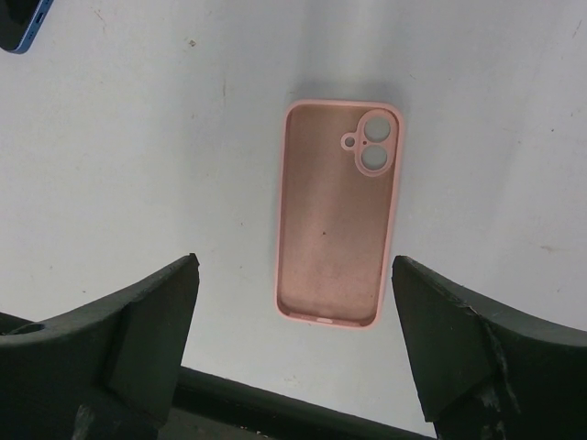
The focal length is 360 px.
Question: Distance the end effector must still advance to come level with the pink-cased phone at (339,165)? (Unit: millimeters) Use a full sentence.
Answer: Along the gripper's pointing direction, the pink-cased phone at (339,165) lies ahead of the fingertips by 98 mm.

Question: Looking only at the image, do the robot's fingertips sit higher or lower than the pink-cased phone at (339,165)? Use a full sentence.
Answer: In the image, the robot's fingertips appear lower than the pink-cased phone at (339,165).

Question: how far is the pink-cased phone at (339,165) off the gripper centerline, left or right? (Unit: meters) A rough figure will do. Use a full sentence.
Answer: With respect to the gripper tips, the lateral displacement of the pink-cased phone at (339,165) is 0.03 m to the right.

